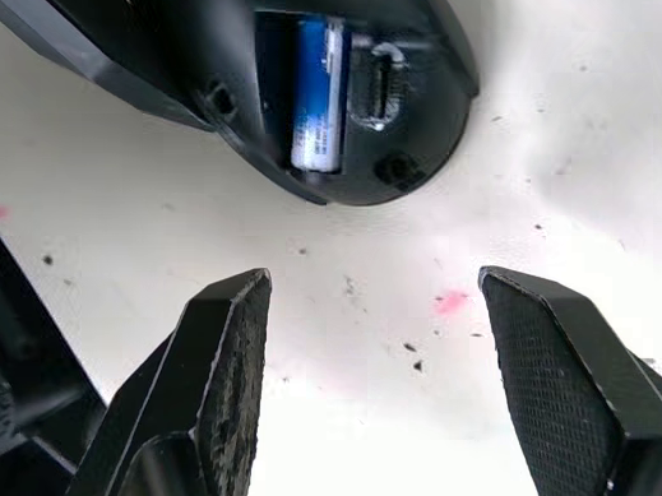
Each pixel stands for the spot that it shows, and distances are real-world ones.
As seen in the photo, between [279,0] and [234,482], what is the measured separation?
90 millimetres

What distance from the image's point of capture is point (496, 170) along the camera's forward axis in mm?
130

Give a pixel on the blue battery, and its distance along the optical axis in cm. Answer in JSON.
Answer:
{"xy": [316, 92], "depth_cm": 11.0}

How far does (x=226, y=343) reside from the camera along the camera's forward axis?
0.070m

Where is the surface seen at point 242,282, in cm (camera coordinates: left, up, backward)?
(1.7, -0.7, -9.9)

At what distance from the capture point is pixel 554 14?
0.117 meters

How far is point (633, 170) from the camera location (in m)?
0.122

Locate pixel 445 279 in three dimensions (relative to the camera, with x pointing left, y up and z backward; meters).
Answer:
(-0.032, -0.009, -0.141)

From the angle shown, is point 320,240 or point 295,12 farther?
point 320,240

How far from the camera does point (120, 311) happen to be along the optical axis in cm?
17.6

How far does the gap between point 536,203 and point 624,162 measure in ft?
0.072

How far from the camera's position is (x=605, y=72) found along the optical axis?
118mm

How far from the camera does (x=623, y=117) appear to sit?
0.392ft

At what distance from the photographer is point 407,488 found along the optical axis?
16.4cm

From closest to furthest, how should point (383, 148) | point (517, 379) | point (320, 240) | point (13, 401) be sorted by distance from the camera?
point (517, 379)
point (383, 148)
point (320, 240)
point (13, 401)

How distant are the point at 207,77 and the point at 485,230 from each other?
0.080 metres

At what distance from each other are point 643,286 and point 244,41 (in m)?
0.114

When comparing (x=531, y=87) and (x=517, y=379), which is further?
(x=531, y=87)

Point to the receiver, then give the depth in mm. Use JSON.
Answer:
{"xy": [378, 83], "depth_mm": 108}
